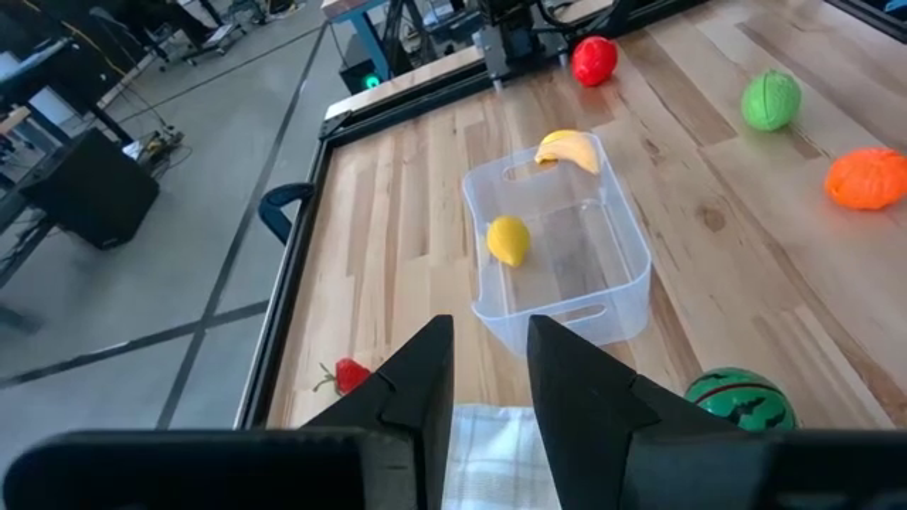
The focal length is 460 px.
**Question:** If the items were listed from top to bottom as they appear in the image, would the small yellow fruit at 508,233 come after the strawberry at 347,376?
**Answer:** no

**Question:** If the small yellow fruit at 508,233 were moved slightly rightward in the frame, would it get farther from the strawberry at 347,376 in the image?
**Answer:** yes

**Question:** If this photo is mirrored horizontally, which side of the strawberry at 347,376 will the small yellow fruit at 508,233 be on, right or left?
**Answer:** left

